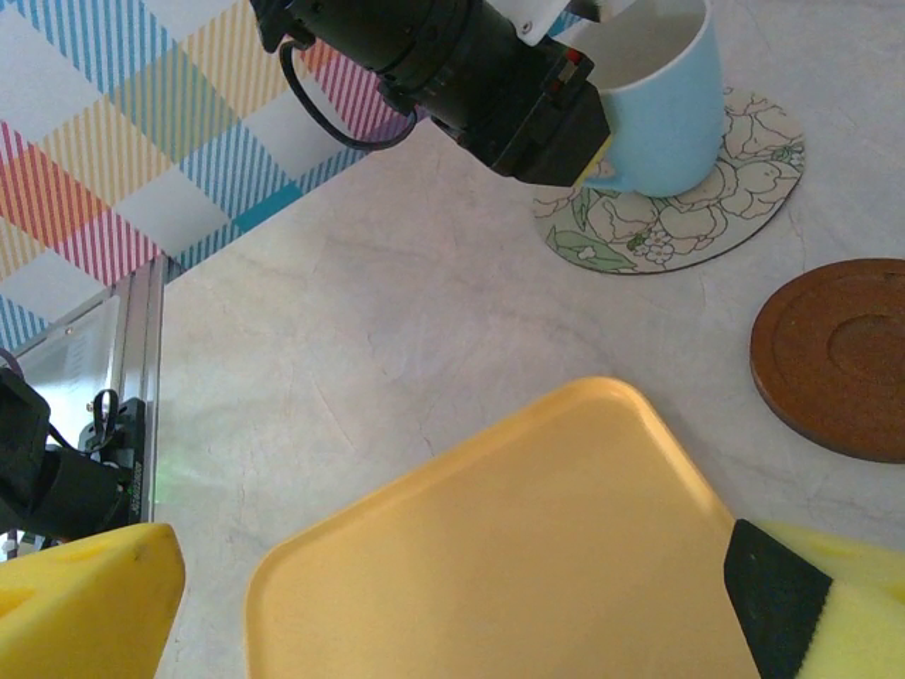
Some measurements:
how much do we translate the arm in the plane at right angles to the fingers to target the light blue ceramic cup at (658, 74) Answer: right by 10.7 cm / up by 7.1 cm
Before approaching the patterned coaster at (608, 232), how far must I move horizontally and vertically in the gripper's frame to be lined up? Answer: right by 11.0 cm / down by 3.0 cm
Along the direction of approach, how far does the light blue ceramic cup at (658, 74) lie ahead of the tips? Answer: roughly 24.8 cm
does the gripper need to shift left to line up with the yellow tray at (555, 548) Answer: no
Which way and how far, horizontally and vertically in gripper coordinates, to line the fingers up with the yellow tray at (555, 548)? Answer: right by 5.4 cm / down by 15.1 cm
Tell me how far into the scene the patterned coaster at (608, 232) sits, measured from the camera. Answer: roughly 38.6 cm
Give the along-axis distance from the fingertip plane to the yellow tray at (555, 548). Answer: roughly 14.3 cm
